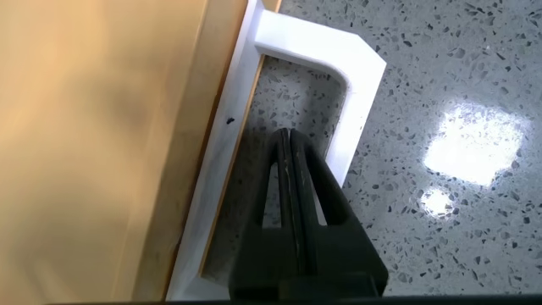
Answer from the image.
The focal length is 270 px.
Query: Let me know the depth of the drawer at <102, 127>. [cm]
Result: The depth is 8.8 centimeters.
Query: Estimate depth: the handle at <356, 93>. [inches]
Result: 4.1 inches, roughly.
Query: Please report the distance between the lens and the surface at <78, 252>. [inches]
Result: 3.7 inches.
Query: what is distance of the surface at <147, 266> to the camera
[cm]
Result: 9.0 centimeters, roughly.
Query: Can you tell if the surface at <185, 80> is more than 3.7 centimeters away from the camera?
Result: yep
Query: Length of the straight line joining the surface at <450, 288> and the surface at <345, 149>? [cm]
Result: roughly 10.5 centimeters
